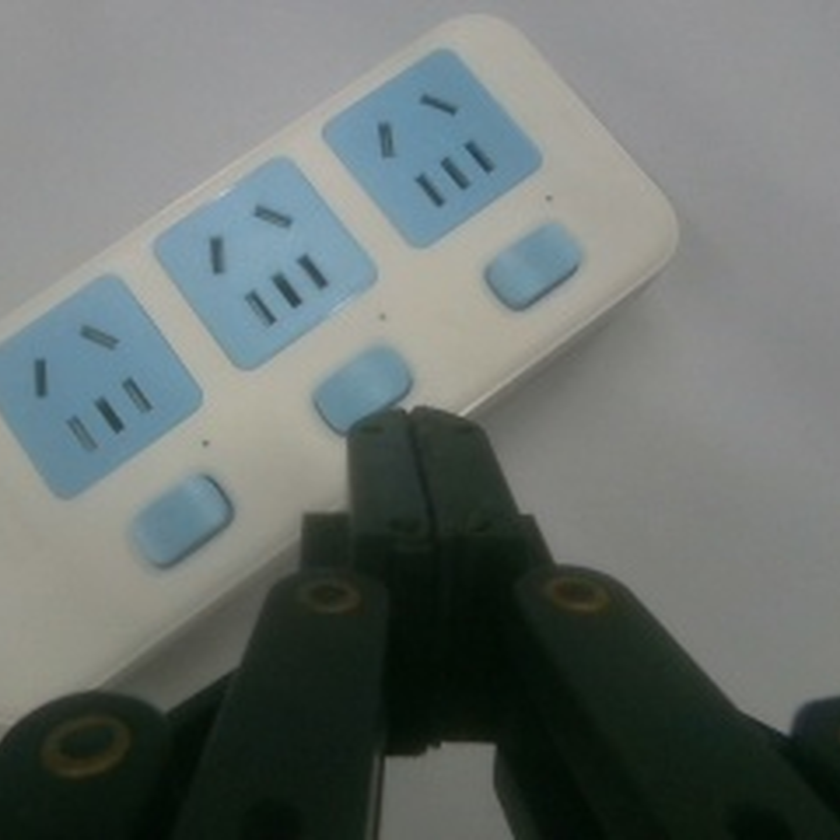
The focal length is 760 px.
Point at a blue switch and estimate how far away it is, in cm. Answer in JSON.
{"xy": [537, 264], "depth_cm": 14.9}
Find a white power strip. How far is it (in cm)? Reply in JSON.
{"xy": [89, 477], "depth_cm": 14.4}
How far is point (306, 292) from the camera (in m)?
0.15
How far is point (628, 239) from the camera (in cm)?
15.2
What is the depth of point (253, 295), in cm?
15.0
